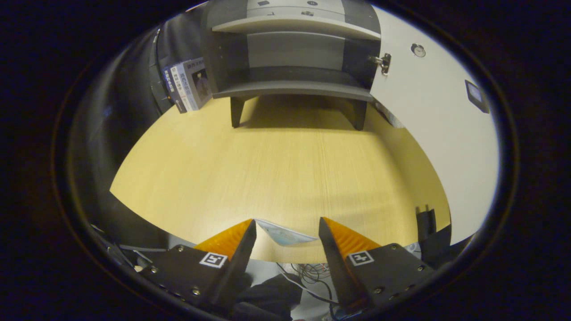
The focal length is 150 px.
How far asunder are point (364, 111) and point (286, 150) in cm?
22.3

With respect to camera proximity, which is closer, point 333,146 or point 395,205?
point 395,205

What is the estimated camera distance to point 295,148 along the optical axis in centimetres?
30.3

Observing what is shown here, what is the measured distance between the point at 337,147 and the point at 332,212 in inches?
6.50

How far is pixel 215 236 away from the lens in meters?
0.098

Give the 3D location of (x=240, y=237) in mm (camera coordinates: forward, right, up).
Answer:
(104, -41, -68)

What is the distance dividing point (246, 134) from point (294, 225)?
9.95 inches

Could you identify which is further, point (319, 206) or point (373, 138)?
point (373, 138)

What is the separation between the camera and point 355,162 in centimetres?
28.3

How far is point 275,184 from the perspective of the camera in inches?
9.88

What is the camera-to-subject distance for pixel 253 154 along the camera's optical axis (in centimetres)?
29.2

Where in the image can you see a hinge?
(383, 63)

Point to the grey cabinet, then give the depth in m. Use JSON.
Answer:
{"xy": [295, 58], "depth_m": 0.383}

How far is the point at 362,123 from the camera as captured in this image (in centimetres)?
32.9

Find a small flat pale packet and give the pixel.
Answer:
(286,236)

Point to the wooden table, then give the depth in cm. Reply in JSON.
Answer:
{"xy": [286, 169], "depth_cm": 27.0}

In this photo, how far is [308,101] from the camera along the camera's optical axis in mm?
433

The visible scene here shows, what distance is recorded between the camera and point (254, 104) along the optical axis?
0.421m

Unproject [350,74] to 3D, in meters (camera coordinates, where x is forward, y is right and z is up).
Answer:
(0.349, 0.196, 0.337)

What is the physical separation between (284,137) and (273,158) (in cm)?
7.3
